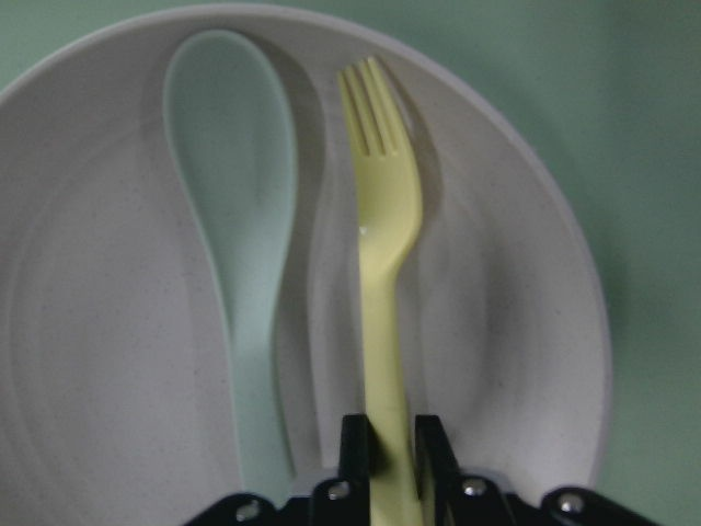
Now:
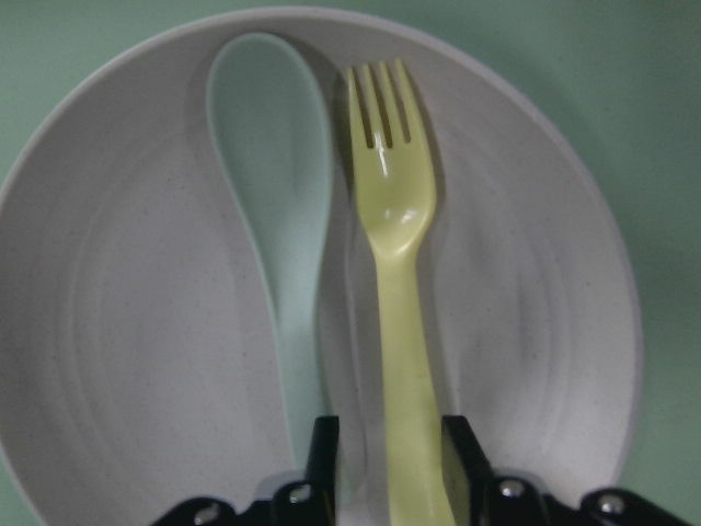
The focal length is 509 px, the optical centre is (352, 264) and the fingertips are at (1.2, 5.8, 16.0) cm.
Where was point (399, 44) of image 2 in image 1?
[373, 52]
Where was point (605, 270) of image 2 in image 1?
[576, 299]
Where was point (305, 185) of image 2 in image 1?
[267, 195]
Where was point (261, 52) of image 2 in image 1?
[223, 51]
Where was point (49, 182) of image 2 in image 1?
out of view
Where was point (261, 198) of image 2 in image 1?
[220, 207]
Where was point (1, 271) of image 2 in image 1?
out of view
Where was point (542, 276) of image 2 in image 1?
[512, 302]
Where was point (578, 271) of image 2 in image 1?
[549, 299]
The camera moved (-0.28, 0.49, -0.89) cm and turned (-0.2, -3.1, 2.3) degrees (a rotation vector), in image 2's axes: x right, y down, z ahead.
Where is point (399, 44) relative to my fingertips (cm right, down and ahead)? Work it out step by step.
Same point in image 1: (373, 52)
Lens distortion: small
Corrected for the turn = (373, 52) rotated by (0.2, 3.1, -2.3) degrees = (392, 48)
Disparity in x = 392 - 399 = -7 px, too small to triangulate
Estimated depth ≈ 14.1 cm
Right of the camera = (x - centre x) * depth / focal length = (399 - 352) * 14.1 / 509 = 1.3 cm
Down from the camera = (y - centre y) * depth / focal length = (44 - 264) * 14.1 / 509 = -6.1 cm
Offset = (right, down, depth) - fingertips = (1.3, -6.1, 14.1) - (1.2, 5.8, 16.0) = (0.1, -11.9, -1.9) cm
Between the fingers? no
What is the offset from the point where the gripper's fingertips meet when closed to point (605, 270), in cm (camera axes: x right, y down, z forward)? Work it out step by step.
Same point in image 1: (576, 299)
Lens distortion: small
Corrected for the turn = (576, 299) rotated by (0.2, 3.1, -2.3) degrees = (611, 288)
Disparity in y = 288 - 270 = 18 px
Pixels from centre = 288 - 264 = 24 px
Depth = (focal length * move down - pixels from centre * move ahead) / disparity = (509 * 0.49 - 24 * (-0.89)) / 18 = (249.41 - (-21.36)) / 18 = 270.77 / 18 = 15.0 cm
Right of the camera = (x - centre x) * depth / focal length = (605 - 352) * 15.0 / 509 = 7.5 cm
Down from the camera = (y - centre y) * depth / focal length = (270 - 264) * 15.0 / 509 = 0.2 cm
Offset = (right, down, depth) - fingertips = (7.5, 0.2, 15.0) - (1.2, 5.8, 16.0) = (6.3, -5.6, -1.0) cm
Between the fingers? no
